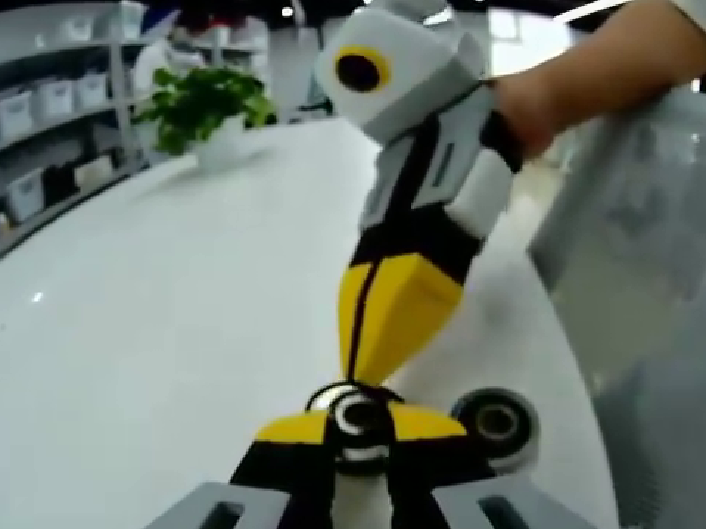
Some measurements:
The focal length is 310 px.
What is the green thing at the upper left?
It is a leafy green plant in a white pot.

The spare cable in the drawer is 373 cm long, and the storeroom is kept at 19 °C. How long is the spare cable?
The spare cable is 373 cm long.

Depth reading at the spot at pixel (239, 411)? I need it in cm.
15

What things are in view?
Two grippers, round ring-like parts, a white table, a plant, shelves with bins, an arm

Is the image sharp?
No, the image is rather blurry, especially in the background.

